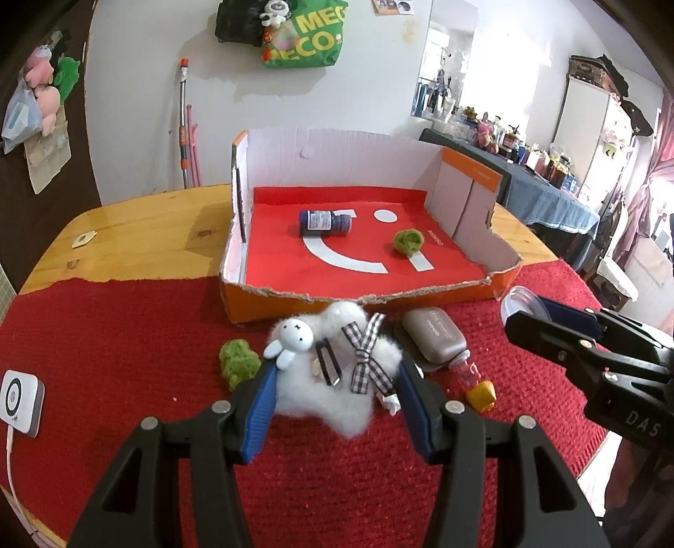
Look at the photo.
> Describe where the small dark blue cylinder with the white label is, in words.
The small dark blue cylinder is inside the open cardboard box, on its red bottom.
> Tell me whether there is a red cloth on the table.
Yes, a red cloth covers part of the table.
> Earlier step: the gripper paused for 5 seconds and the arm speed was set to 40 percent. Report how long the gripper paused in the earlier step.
5 seconds
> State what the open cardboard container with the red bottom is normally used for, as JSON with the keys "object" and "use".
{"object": "cardboard box", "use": "holding, storing or carrying items"}
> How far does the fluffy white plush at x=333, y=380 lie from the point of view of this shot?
approximately 10.3 centimetres
